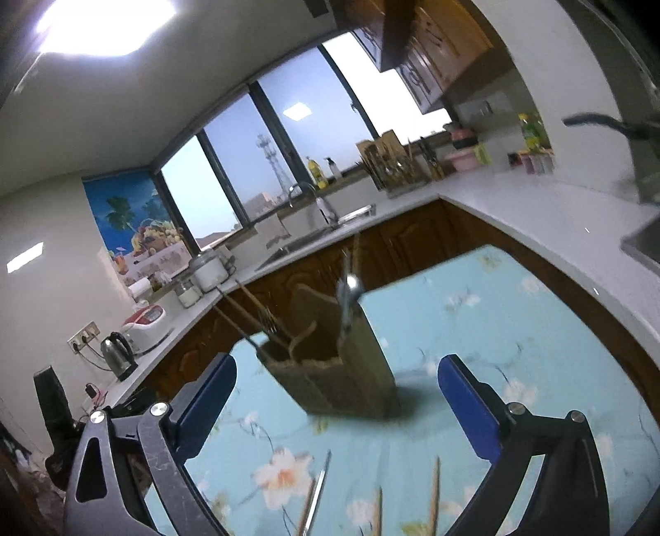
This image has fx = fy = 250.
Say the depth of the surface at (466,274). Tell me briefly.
Maybe 49.0 cm.
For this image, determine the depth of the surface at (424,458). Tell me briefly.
21.5 cm.
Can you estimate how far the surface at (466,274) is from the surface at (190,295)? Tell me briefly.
Close to 185.8 cm.
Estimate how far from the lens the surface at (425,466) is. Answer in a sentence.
Its depth is about 20.6 cm.
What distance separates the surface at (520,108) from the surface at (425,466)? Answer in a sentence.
That's roughly 134.0 cm.
